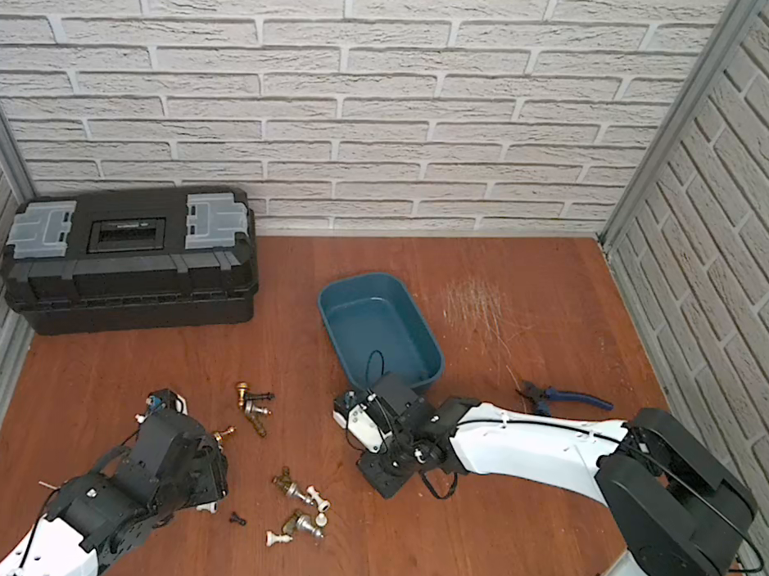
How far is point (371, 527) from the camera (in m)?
0.865
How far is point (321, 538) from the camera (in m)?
0.840
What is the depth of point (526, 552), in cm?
84.0
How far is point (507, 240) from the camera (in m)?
1.241
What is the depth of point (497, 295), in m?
1.130
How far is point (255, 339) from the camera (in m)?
1.070
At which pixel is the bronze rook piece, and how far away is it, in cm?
(288, 527), 84.8 cm
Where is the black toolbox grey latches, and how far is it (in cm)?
(156, 255), 95.5 cm
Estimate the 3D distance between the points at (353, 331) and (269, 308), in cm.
16.3
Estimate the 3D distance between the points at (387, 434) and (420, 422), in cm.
4.7
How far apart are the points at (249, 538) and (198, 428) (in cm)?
28.0
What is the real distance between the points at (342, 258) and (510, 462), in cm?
65.7
